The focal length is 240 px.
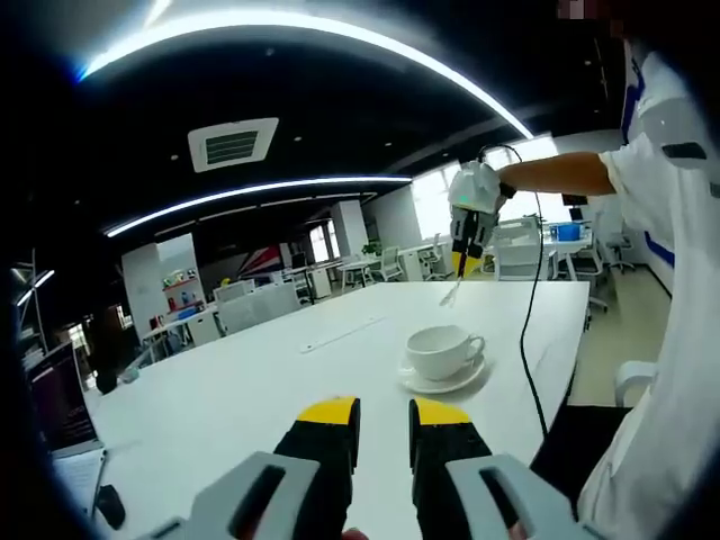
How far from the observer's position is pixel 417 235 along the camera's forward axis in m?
5.528

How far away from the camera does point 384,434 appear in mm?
265

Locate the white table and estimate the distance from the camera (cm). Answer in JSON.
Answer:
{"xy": [226, 394], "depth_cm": 42.2}

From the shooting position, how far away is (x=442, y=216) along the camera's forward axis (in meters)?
5.184

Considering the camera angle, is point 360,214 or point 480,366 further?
point 360,214

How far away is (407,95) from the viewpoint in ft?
6.656

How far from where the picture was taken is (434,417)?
0.283 feet

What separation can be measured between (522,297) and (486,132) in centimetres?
408.7

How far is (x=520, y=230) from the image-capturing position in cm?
163.7

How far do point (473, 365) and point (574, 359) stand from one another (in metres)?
0.180

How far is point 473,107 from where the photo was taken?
2368 mm

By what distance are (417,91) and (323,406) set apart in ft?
9.955

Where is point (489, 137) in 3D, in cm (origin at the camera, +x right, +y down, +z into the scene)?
(209.4, -285.8, 338.7)

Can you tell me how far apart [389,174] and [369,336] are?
508.2 centimetres

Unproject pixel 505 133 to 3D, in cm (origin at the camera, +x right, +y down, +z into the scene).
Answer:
(234.4, -288.7, 316.2)

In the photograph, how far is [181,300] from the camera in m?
2.843

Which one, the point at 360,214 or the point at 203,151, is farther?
the point at 360,214

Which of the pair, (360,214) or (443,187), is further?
(360,214)
